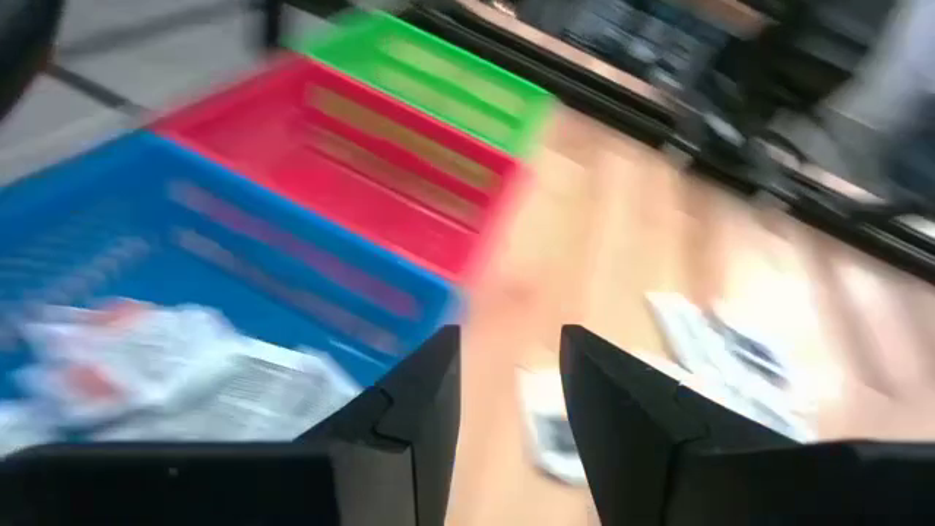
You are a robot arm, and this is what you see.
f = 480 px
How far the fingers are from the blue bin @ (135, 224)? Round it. Estimated at 18 cm.
